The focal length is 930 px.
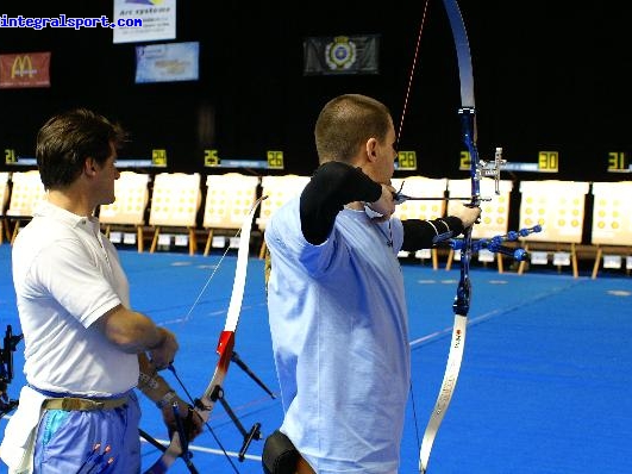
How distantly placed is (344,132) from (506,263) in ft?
33.3

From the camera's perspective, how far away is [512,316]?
7471 millimetres

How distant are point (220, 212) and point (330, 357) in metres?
11.5

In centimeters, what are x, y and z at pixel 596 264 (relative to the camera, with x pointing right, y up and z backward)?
(323, -32, -1079)

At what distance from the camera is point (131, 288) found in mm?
8790

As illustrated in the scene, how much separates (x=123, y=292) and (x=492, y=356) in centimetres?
410

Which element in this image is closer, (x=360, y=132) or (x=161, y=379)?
(x=360, y=132)

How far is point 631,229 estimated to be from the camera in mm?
11043

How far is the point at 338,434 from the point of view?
1.75 m

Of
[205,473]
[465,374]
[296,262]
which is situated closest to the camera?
[296,262]

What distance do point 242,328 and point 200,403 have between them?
4.50m

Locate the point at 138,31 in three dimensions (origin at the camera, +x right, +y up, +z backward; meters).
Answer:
(-2.60, 3.01, -13.66)

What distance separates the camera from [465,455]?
3719 mm

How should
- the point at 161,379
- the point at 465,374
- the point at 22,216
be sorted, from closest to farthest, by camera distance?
the point at 161,379 → the point at 465,374 → the point at 22,216

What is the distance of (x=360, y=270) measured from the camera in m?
1.74

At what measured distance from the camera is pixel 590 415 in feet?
14.4

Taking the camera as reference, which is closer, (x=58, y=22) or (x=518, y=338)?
(x=518, y=338)

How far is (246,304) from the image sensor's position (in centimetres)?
797

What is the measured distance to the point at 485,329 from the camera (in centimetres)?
677

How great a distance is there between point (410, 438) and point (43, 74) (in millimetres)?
11989

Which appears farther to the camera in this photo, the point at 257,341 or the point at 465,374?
the point at 257,341

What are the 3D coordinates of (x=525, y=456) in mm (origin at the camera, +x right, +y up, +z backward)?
(832, -873, -3722)

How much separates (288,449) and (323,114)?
0.65m
